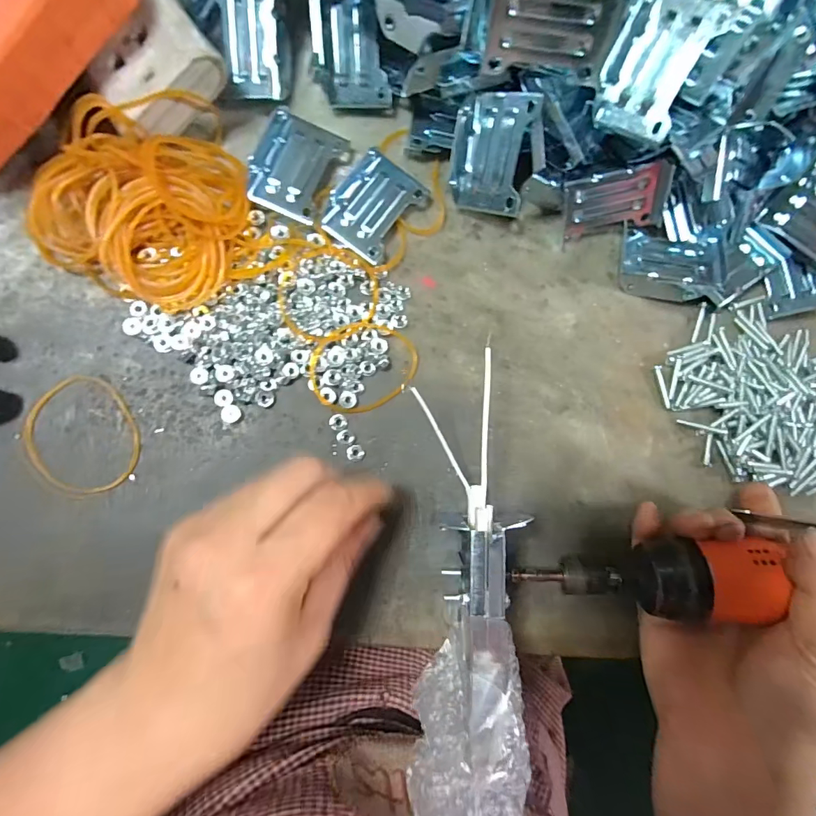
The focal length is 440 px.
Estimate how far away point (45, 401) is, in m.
0.218
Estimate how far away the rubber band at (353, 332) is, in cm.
24.2
